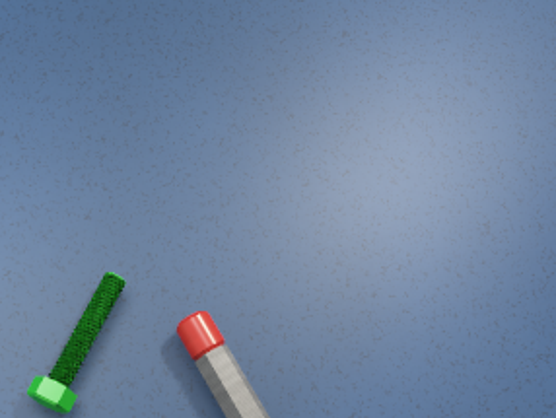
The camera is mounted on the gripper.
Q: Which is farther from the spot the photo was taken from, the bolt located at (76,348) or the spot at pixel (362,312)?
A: spot at pixel (362,312)
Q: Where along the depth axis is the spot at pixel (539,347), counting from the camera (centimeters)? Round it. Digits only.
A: 19
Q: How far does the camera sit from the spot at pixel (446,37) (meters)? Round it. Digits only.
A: 0.23
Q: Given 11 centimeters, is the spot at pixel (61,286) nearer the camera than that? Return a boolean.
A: false
